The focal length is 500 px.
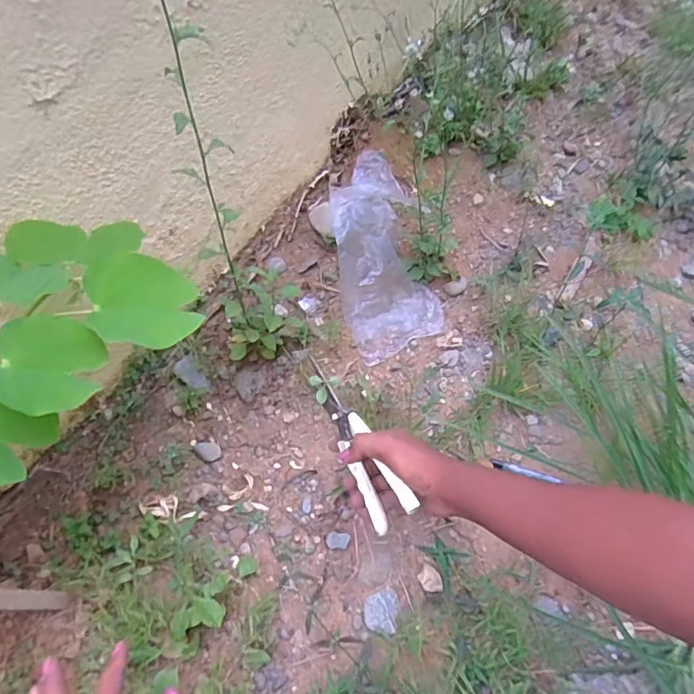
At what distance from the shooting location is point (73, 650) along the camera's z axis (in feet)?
1.49

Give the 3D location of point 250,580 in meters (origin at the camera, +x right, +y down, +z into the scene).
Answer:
(-0.098, 0.237, 0.505)

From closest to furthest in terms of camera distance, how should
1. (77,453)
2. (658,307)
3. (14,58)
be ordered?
(14,58) → (77,453) → (658,307)

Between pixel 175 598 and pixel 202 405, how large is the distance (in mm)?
204

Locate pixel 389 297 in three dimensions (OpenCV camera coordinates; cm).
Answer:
(5.7, -6.7, 67.2)

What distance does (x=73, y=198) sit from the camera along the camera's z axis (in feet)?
1.45

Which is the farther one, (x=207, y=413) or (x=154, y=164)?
(x=207, y=413)

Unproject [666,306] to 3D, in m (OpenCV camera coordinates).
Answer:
(0.439, -0.055, 0.684)

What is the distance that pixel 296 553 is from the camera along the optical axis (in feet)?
1.74

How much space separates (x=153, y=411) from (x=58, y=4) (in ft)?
1.28

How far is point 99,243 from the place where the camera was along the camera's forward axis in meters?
0.41

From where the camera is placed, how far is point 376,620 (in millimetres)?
493

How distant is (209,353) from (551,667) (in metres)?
0.49

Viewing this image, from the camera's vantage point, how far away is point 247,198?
25.05 inches

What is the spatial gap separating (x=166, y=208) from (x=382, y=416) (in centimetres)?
33.2

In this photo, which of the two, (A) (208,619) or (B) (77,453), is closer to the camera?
(A) (208,619)

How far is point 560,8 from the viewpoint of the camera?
1.03 metres

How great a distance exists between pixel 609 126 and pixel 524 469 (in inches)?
25.81

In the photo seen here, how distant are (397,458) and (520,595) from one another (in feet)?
0.74

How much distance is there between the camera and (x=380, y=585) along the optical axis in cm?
51.2

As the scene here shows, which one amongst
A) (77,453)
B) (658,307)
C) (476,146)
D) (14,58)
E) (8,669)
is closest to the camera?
(14,58)

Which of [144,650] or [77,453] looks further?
[77,453]

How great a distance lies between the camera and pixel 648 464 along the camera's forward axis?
1.690 feet
